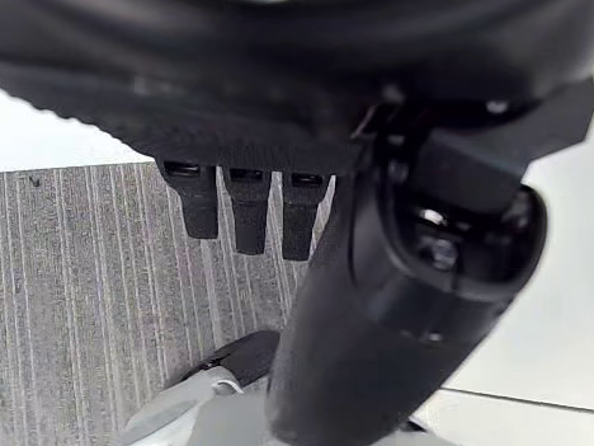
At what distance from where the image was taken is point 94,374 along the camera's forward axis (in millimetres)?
566

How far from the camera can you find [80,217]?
61.8 centimetres

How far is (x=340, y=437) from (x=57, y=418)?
0.632 m

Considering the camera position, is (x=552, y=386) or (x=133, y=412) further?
(x=133, y=412)

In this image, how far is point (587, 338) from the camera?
0.265 m

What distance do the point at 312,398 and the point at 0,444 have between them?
67.7 centimetres

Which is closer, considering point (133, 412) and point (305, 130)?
point (305, 130)

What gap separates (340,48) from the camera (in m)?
0.047

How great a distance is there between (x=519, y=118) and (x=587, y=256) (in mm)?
273

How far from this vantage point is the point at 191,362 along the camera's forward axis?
592 millimetres

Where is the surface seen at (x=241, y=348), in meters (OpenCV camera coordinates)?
(-0.087, 0.198, 0.594)

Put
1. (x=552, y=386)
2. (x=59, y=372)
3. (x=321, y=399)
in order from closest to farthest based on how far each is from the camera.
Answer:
(x=321, y=399) → (x=552, y=386) → (x=59, y=372)

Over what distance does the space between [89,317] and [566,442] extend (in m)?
0.608

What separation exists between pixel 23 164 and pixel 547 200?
2.330 feet

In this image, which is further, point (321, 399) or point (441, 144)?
point (321, 399)

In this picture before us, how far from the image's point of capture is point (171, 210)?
0.645m

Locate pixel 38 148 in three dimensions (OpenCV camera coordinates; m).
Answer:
(-0.399, -0.113, 0.637)

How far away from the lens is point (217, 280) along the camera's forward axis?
2.067ft

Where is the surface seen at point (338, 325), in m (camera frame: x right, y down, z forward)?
(0.007, 0.016, 0.059)

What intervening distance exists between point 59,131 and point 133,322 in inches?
12.28

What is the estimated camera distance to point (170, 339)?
0.596m

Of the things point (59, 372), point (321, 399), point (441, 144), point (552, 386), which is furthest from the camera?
point (59, 372)

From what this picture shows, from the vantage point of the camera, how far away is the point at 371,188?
53mm
